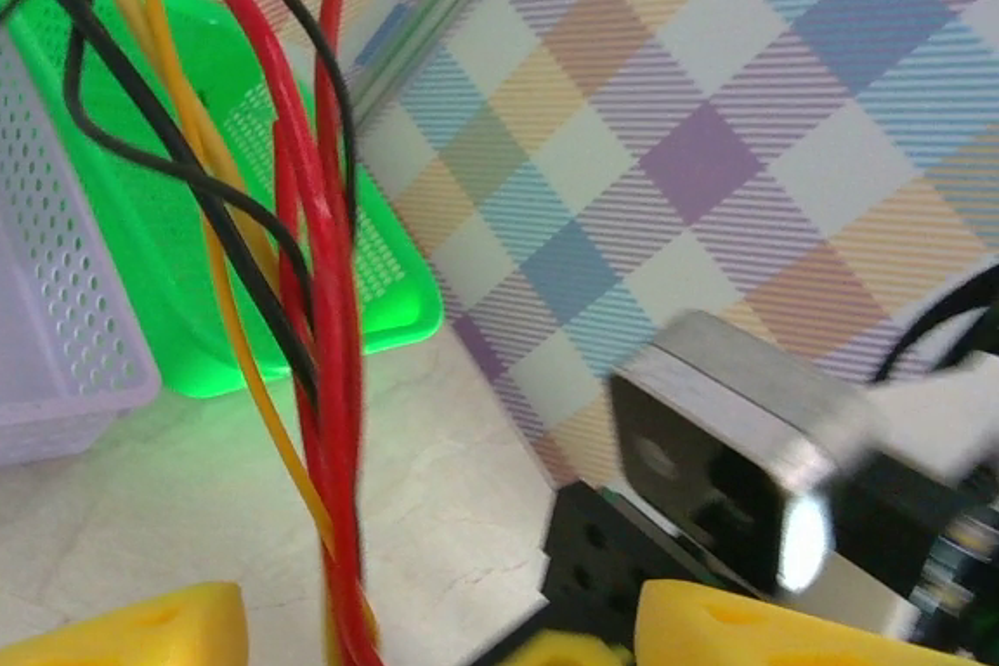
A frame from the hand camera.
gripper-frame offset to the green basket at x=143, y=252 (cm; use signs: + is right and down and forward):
[-16.5, 4.1, 30.3]
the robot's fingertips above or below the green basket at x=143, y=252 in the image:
below
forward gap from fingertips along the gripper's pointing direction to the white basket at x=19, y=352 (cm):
29.5
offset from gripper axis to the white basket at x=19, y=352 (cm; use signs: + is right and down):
[-24.7, 10.0]
